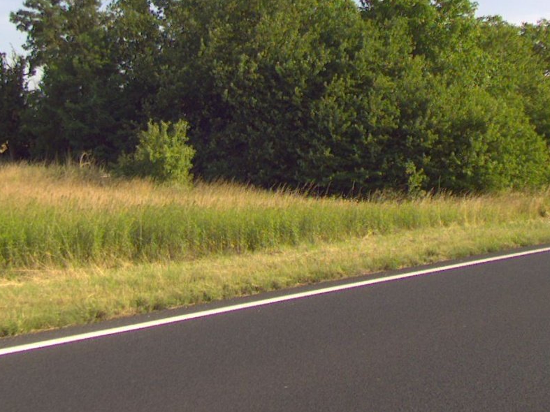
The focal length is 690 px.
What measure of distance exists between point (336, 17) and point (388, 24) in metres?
7.01

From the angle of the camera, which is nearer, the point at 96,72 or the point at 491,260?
the point at 491,260

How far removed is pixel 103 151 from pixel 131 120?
17.7ft

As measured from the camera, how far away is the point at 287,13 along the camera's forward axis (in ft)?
112

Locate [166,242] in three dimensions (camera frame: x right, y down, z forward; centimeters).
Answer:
(-199, 64, 1257)

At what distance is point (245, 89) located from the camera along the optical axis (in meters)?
31.6

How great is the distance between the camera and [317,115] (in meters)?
30.5

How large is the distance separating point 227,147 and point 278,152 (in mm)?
3115

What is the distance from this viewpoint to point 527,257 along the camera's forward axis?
11.1m

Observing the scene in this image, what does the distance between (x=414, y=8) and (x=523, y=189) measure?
1229 cm

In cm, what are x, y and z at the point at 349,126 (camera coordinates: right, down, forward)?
(297, -315, 2874)

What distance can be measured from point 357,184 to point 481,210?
7236 millimetres

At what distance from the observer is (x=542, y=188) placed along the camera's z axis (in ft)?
88.3

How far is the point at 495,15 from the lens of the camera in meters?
49.3

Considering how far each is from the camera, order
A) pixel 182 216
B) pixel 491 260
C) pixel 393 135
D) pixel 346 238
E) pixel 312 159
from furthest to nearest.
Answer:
pixel 312 159 > pixel 393 135 > pixel 346 238 > pixel 182 216 > pixel 491 260

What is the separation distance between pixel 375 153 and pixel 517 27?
67.5 feet

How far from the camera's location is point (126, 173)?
27920 millimetres

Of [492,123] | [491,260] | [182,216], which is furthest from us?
[492,123]

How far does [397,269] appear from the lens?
9492mm

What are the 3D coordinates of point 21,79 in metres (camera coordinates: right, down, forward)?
(-18.19, -8.67, 47.55)

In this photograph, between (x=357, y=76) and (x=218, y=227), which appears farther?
(x=357, y=76)

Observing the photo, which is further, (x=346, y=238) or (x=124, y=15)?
(x=124, y=15)

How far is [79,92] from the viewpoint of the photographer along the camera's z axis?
1755 inches
